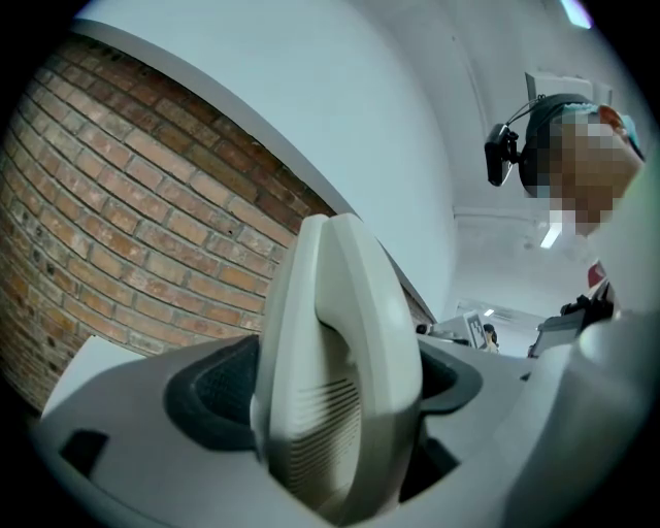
Operator: what's the real distance pixel column 436, row 141 to pixel column 218, row 311
I need it in centimetres.
Robot: 167.0cm.
Operator: What's the camera's distance to pixel column 293, row 203? I need it in centimetres.
Robot: 48.2cm.
Operator: need distance pixel column 378, row 136 to pixel column 293, row 203
I need it in centimetres.
Robot: 41.6cm.
Operator: Looking at this photo, would you say pixel column 436, row 141 is nearer to the camera than pixel column 461, row 180?
Robot: Yes.
Operator: does pixel column 210, row 221 sit closer to the lens than pixel column 378, row 136 does
Robot: Yes.
Operator: farther from camera: pixel column 218, row 311 or pixel column 371, row 173?
Robot: Pixel column 371, row 173.
Operator: What's the 3D distance pixel column 371, row 173 to pixel column 210, row 221? I need it in centimetres.
Robot: 51.6cm.
